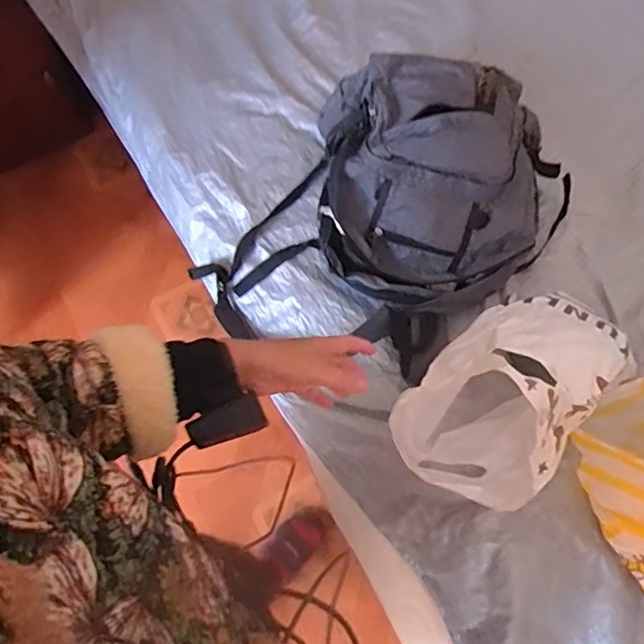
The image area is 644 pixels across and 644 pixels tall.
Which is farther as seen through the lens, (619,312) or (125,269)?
(125,269)

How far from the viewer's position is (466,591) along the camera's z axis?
2.286 ft

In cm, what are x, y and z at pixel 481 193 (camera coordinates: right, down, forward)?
(21.6, -17.5, 76.8)

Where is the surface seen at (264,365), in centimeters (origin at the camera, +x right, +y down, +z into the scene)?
(-5.2, 3.9, 51.4)

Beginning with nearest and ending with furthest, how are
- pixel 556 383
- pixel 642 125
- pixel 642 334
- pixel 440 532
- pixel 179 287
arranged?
pixel 556 383 → pixel 440 532 → pixel 642 334 → pixel 642 125 → pixel 179 287

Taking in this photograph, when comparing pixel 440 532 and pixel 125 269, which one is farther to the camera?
pixel 125 269

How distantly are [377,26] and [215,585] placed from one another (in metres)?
1.00

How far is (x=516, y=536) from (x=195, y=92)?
88.2 cm

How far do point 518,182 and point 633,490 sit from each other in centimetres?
40.7

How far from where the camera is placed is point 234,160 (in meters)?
0.95

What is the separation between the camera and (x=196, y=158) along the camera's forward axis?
95.8 centimetres

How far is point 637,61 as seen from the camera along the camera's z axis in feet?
3.37

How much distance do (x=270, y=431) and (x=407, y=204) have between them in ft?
2.24

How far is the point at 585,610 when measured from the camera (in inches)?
25.70

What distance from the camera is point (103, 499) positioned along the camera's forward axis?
0.29 meters

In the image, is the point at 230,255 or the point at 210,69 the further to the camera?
the point at 210,69

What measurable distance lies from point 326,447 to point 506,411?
0.24 meters

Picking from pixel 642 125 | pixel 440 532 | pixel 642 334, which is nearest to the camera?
pixel 440 532

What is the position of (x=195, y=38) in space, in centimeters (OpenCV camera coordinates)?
(-24.3, -54.4, 104.9)

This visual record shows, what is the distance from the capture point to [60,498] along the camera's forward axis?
26.8cm

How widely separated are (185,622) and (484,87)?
0.76 m

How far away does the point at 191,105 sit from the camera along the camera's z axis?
39.42 inches

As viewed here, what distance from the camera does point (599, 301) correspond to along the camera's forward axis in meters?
0.84
